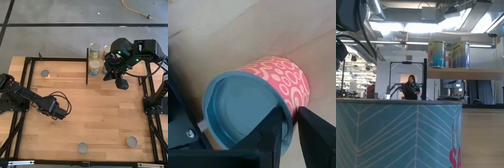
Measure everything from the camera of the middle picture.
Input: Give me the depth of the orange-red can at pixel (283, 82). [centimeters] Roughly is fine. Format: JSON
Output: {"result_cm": 11}
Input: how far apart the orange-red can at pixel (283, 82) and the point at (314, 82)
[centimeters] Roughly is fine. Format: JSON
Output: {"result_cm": 4}
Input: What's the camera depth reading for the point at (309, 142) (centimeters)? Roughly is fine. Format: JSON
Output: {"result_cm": 8}
